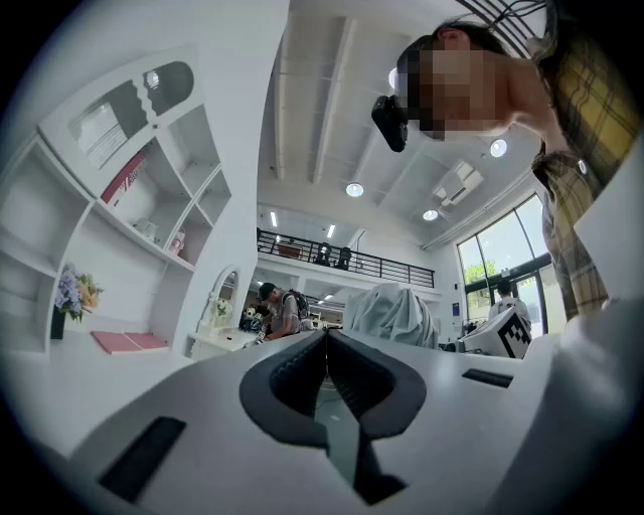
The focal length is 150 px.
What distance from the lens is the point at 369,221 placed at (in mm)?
5470

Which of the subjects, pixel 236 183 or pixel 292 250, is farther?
pixel 292 250

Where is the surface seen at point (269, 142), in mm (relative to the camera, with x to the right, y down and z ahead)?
(-1704, -3654, 4042)

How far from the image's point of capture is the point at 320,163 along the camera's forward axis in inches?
182.07

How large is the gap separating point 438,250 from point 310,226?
5.375m

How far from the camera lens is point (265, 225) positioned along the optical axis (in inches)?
226.69

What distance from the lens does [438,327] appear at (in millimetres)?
4407

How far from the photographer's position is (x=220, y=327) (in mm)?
1354

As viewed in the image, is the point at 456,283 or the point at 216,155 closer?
the point at 216,155

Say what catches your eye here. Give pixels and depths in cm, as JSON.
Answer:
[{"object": "umbrella", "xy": [389, 315], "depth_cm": 13.1}]

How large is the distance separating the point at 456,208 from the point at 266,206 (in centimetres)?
683.2

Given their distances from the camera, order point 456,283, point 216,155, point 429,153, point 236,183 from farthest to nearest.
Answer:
point 456,283
point 429,153
point 236,183
point 216,155

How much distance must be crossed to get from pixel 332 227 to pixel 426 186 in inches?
144.29

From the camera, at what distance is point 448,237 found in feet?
15.372

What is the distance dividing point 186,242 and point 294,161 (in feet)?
16.849

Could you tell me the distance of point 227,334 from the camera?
145.1 centimetres

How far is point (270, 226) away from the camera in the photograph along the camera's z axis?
19.158 ft

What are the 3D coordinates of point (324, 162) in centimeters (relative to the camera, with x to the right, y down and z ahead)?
(6.9, -320.7, 469.5)
